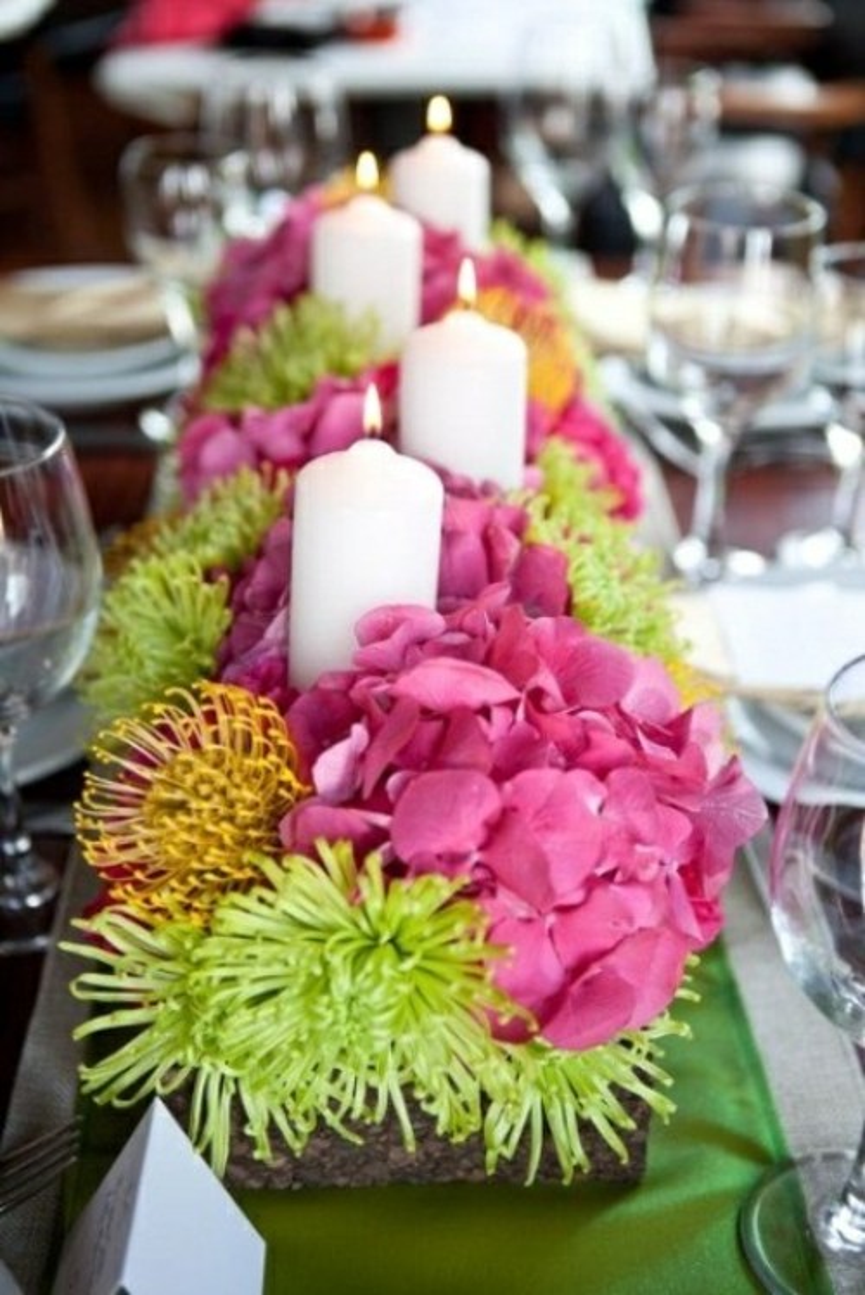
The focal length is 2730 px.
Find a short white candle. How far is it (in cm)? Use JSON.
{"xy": [358, 548], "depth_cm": 90.5}
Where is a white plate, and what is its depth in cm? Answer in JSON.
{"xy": [51, 739], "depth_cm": 113.4}
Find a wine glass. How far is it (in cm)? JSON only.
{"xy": [730, 329], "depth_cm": 129.4}
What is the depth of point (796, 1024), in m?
0.986
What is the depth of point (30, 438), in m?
1.068
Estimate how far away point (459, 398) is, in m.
1.031
